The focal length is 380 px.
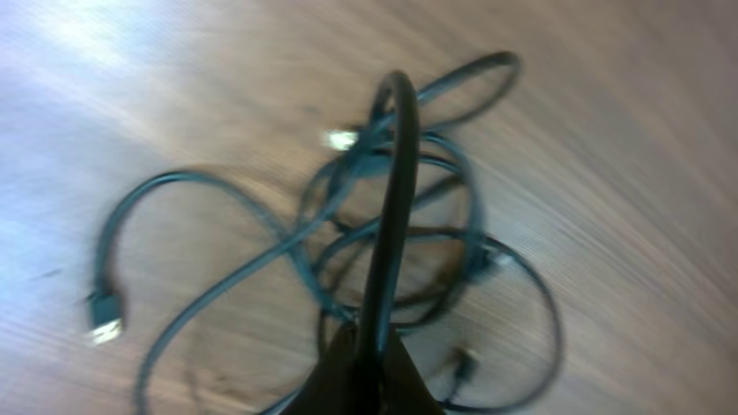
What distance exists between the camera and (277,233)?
0.793ft

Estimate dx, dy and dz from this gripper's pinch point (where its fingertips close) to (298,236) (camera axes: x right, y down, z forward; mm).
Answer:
(-46, -15, 151)

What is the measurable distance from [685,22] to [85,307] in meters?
0.460

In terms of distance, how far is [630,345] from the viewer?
0.382m

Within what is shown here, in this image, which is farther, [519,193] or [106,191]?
[519,193]

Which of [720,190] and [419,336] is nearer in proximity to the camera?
[419,336]

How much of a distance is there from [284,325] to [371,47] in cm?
19.3

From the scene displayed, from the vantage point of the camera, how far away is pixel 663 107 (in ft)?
0.984

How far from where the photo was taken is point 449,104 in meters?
0.248

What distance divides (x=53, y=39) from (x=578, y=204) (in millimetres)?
358

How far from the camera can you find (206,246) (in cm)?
23.2

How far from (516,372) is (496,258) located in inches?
5.02

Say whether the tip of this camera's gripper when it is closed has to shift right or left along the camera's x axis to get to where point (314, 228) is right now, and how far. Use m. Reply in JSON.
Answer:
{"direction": "left", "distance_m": 0.036}

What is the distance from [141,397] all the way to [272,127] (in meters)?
0.202

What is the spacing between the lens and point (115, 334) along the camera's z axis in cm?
23.3

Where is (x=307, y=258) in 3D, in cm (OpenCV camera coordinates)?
(-4.2, 3.4, 25.3)

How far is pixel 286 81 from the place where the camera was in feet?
0.710

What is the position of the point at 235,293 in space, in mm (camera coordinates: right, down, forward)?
(-88, 56, 246)

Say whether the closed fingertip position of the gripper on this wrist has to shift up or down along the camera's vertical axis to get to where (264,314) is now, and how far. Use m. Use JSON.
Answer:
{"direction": "down", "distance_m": 0.039}

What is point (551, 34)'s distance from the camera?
0.832 ft

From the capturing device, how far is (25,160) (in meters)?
0.193

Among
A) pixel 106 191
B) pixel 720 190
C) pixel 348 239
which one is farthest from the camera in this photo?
pixel 720 190

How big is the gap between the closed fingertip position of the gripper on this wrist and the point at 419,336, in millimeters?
220

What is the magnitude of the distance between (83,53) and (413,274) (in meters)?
0.238

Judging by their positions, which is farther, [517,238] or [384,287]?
[517,238]

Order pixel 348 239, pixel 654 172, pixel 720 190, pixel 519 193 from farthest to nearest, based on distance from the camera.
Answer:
1. pixel 720 190
2. pixel 654 172
3. pixel 519 193
4. pixel 348 239

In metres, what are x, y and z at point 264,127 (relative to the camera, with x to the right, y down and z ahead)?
(-0.062, -0.048, 0.220)
